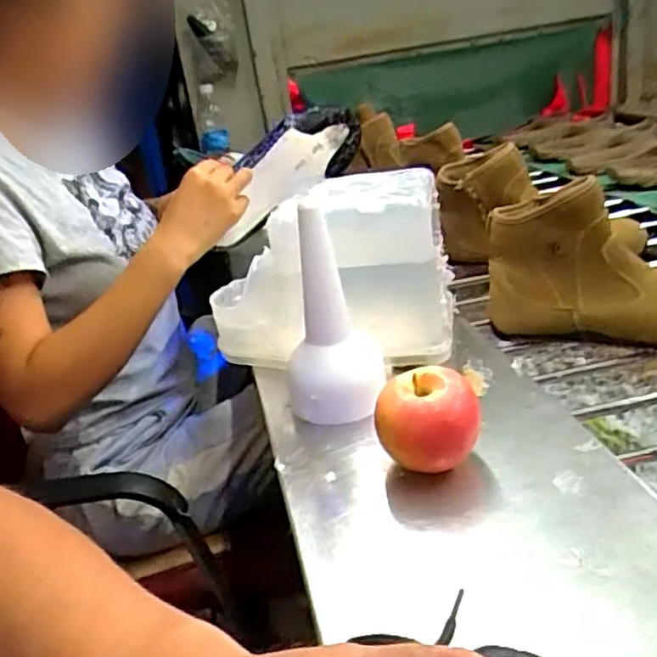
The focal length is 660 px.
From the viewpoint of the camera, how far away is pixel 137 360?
92.1 cm

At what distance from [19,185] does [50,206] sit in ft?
0.140

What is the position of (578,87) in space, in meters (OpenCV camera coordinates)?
(0.723, -0.696, 1.896)

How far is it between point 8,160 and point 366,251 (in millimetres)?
434

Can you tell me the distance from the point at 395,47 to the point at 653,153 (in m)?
0.725

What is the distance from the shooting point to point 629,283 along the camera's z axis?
0.658 metres

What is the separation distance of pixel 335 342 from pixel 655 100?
5.246ft

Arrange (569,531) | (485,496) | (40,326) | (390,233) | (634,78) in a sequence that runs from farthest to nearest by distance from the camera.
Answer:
(634,78)
(40,326)
(390,233)
(485,496)
(569,531)

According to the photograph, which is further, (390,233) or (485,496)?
(390,233)

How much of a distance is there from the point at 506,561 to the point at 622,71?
1971 millimetres

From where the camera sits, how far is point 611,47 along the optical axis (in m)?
1.902

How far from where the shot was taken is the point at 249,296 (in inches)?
27.38

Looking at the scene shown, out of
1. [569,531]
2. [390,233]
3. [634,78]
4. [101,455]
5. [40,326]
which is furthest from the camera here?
[634,78]

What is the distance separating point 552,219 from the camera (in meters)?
0.670

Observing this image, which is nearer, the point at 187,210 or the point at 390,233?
the point at 390,233

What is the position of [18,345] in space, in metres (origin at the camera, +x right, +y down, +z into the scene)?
(-0.341, 0.018, 0.721)

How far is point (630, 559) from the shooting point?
393mm

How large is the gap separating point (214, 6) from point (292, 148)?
84.2 centimetres

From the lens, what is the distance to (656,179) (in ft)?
3.845

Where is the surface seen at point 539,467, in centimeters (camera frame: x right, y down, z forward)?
(15.4, 10.1, 47.7)

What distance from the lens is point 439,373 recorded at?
48.3 centimetres

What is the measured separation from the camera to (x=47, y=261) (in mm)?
758

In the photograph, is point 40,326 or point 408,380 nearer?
point 408,380
